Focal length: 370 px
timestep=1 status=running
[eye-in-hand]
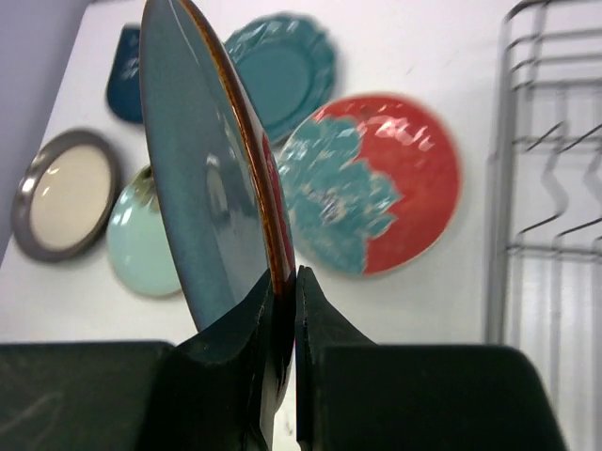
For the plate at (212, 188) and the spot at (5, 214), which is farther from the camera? The spot at (5, 214)
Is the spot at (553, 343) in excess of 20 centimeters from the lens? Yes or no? Yes
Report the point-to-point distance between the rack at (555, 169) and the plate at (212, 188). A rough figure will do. Around 34 centimeters
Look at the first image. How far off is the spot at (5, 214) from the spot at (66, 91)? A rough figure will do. Around 25 centimeters
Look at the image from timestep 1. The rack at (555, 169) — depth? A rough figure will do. Around 36 centimeters
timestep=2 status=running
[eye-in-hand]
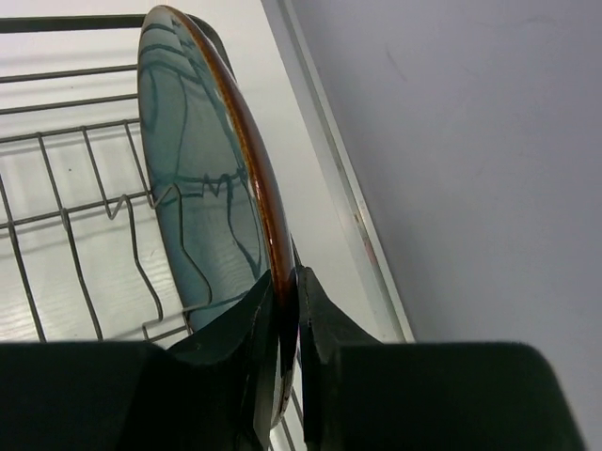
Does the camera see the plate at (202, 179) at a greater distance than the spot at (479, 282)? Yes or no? No
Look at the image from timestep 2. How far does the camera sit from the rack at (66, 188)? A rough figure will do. Around 29 centimeters
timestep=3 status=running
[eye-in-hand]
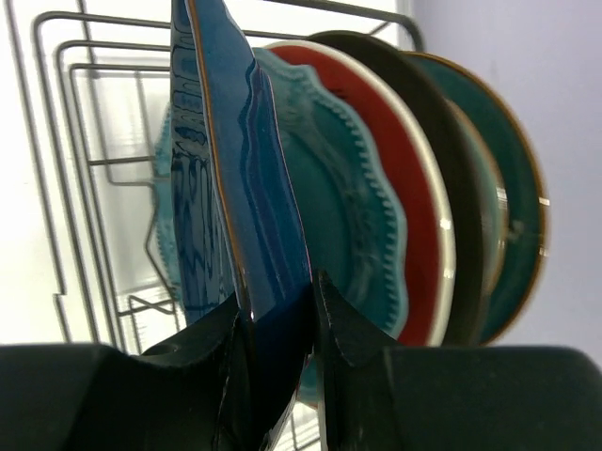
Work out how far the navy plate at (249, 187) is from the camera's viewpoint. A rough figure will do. Around 10 centimeters
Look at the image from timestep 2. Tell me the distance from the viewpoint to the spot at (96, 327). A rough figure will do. Around 27 centimeters
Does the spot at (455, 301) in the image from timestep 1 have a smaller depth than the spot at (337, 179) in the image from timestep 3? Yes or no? No
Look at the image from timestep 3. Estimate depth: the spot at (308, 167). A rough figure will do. Around 19 centimeters
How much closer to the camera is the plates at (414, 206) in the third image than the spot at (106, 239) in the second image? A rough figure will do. 14 centimeters
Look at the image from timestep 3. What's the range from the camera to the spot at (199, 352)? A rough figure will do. Around 7 centimeters
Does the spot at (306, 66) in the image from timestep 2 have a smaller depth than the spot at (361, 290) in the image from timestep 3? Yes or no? No
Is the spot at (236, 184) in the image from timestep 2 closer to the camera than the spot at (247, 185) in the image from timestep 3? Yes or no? No
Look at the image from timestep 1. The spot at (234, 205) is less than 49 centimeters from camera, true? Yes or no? Yes
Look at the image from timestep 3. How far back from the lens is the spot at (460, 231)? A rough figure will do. Around 15 centimeters
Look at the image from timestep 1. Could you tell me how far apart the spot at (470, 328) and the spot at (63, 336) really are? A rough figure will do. Around 55 centimeters
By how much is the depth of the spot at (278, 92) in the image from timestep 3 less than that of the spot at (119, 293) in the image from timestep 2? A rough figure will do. 10 centimeters
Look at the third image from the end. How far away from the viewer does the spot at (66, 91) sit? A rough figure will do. Around 68 centimeters
